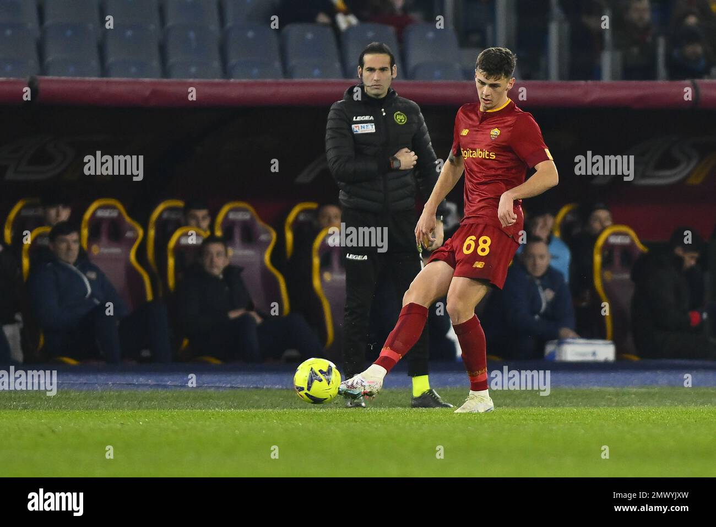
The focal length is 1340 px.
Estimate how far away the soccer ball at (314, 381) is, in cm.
668.0
